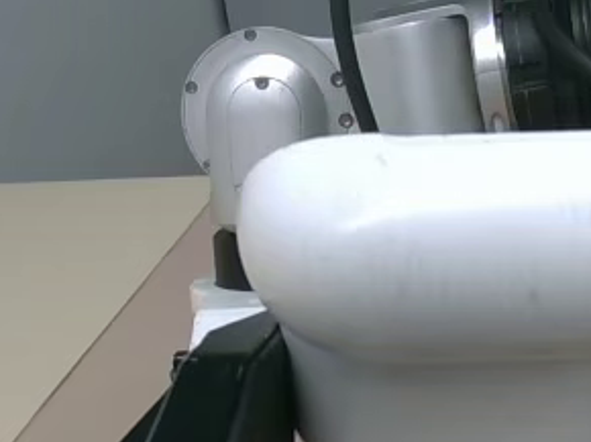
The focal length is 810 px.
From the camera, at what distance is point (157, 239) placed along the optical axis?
60.1 cm

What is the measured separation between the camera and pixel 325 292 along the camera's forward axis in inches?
2.90

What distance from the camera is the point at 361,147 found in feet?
0.261

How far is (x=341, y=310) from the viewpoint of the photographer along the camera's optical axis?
7.4cm

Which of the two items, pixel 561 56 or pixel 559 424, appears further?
pixel 561 56

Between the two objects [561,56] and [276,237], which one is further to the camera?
[561,56]

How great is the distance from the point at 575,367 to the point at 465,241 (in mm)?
21

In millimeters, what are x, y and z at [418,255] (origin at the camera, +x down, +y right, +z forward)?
(3, 11, 71)

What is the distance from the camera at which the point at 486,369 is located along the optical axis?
3.19 inches

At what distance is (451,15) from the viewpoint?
0.863 ft

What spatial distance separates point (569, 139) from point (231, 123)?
0.193 metres

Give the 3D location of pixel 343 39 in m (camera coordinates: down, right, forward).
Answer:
(-0.055, 0.015, 0.250)

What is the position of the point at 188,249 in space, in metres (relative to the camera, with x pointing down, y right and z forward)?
(0.021, -0.072, 0.576)

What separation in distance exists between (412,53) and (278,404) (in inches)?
7.54

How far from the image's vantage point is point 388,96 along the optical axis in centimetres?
26.4

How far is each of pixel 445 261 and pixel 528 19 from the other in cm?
20.7

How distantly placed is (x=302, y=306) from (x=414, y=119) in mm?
195

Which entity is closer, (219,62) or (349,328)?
(349,328)

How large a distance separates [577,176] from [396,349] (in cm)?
2.3

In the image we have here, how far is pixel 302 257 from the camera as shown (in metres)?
0.074

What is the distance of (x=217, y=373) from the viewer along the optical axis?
80mm
